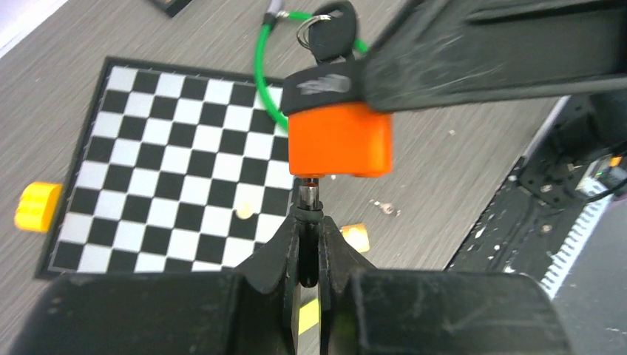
> How far does the spot at pixel (x=394, y=42) lie from the point of view of this shot?
91mm
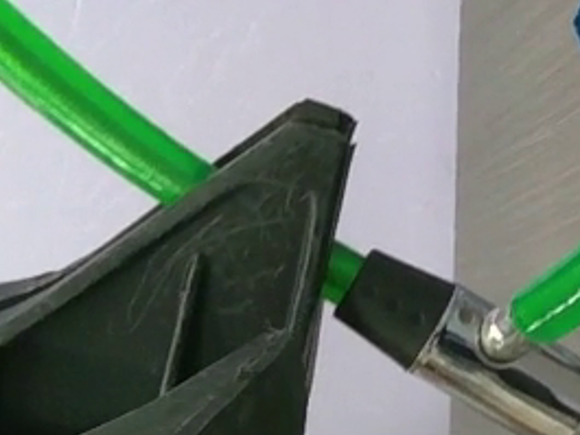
> How far does the spot at pixel (x=226, y=217) lie from the point of view of this shot?
192mm
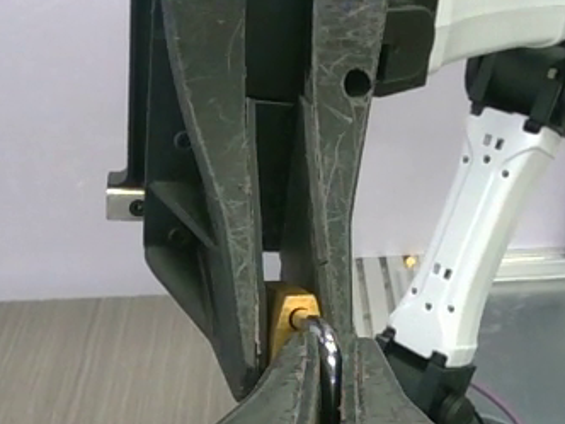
> How far does the spot at pixel (x=193, y=133) lie from the point of view of this shot?
186mm
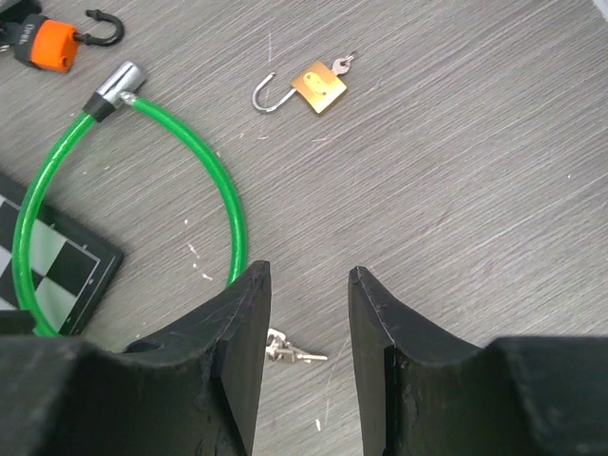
> How far does the spot at pixel (x=356, y=78) lie from the point of view of this shot?
340mm
